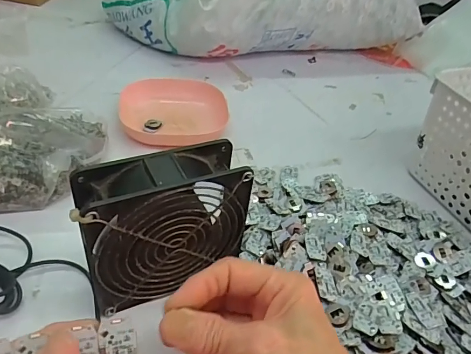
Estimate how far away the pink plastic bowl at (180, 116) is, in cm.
49.6
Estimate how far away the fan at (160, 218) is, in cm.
29.6
